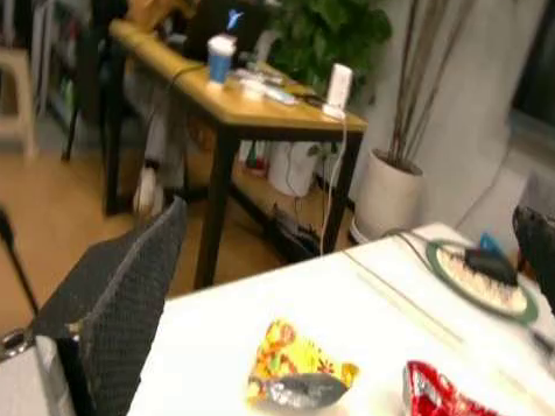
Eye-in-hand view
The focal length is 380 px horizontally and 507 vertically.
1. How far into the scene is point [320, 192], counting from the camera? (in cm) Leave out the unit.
309
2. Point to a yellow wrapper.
[295, 368]
